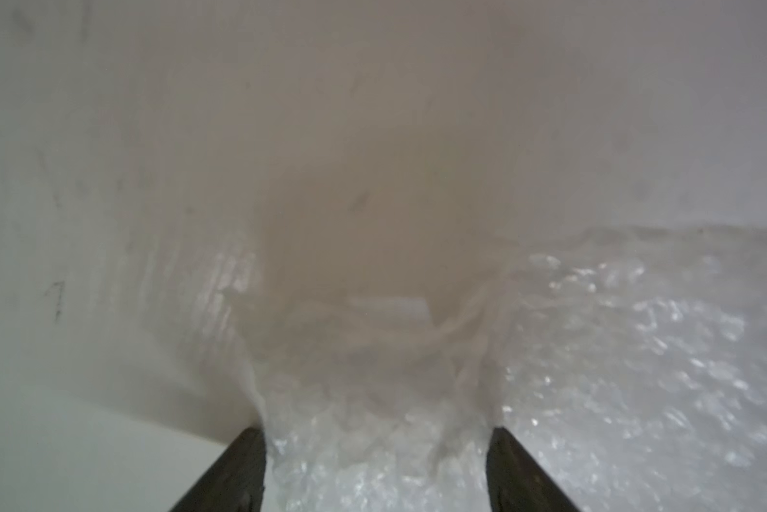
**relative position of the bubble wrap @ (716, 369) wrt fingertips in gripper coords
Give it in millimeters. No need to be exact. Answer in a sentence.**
In the tool frame, the bubble wrap @ (716, 369) is offset from the fingertips by 93mm to the right, 23mm up and 4mm forward.

